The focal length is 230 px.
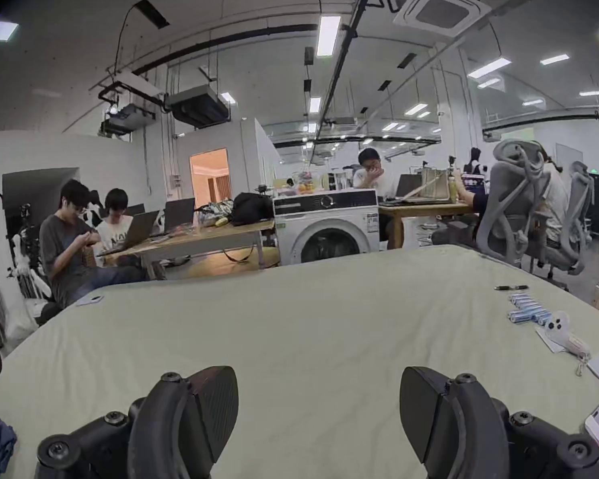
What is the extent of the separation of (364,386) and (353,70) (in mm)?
8292

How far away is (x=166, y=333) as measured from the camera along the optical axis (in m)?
0.502

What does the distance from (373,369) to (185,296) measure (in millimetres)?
690

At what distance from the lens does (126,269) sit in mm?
1283

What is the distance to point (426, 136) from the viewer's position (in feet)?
21.754

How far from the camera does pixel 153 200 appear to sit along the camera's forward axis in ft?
17.214

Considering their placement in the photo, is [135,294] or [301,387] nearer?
[301,387]

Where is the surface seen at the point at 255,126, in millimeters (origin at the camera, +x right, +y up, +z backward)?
(-1226, 3089, -5728)

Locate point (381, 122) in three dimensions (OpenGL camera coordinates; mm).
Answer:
(2762, 4223, -7124)

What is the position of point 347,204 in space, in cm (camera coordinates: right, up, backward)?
(26.2, 19.8, -123.4)

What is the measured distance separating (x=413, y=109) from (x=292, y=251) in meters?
7.476

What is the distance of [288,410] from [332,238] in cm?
108.9

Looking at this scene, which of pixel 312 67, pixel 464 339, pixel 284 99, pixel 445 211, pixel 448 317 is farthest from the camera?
pixel 284 99

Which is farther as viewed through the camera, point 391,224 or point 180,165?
point 180,165

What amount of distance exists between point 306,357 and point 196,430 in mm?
367

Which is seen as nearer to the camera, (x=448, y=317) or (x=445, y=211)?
(x=448, y=317)

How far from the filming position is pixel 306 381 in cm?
31.9

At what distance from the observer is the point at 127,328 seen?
0.528 metres

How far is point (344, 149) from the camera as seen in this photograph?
7.486m

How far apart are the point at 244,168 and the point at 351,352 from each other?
6.133m

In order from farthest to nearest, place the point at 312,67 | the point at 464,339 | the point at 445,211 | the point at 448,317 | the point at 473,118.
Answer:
the point at 312,67
the point at 473,118
the point at 445,211
the point at 448,317
the point at 464,339

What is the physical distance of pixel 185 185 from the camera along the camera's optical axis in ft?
19.106

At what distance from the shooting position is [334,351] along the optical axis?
383mm
